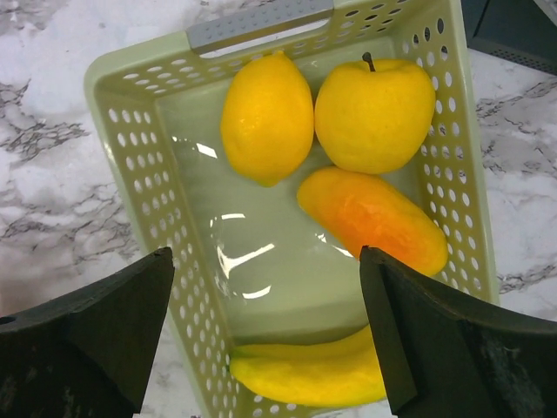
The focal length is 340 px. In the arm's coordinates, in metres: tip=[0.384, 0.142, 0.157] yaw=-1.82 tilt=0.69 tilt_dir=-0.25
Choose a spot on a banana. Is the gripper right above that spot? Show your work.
Banana: pixel (332, 374)
Where the gripper would land: (275, 204)
Offset right in the image: about 0.040 m
Offset up in the image: about -0.117 m
Image right, in the arm's axes = (cos(yaw), sin(yaw)) = (cos(-1.82), sin(-1.82)) = (-0.247, -0.969)
Image up, in the arm's axes = (-sin(yaw), cos(yaw)) = (0.969, -0.247)
Move = offset right * image right + offset up * image up = 0.040 * (-0.247, -0.969) + (-0.117) * (0.969, -0.247) = (-0.123, -0.010) m
Goal = tip + move = (0.384, 0.142) + (-0.123, -0.010) = (0.261, 0.132) m
Length of the move = sqrt((-0.123)^2 + (-0.010)^2) = 0.123 m
Lined up (within 0.02 m)? 0.123 >= 0.02, so no
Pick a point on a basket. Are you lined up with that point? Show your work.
Basket: pixel (264, 276)
Where the gripper would land: (275, 204)
Offset right in the image: about -0.012 m
Offset up in the image: about -0.063 m
Image right, in the arm's axes = (cos(yaw), sin(yaw)) = (cos(-1.82), sin(-1.82)) = (-0.247, -0.969)
Image up, in the arm's axes = (-sin(yaw), cos(yaw)) = (0.969, -0.247)
Move = offset right * image right + offset up * image up = -0.012 * (-0.247, -0.969) + (-0.063) * (0.969, -0.247) = (-0.058, 0.027) m
Goal = tip + move = (0.384, 0.142) + (-0.058, 0.027) = (0.326, 0.169) m
Length of the move = sqrt((-0.058)^2 + 0.027^2) = 0.064 m
Lined up (within 0.02 m)? 0.064 >= 0.02, so no
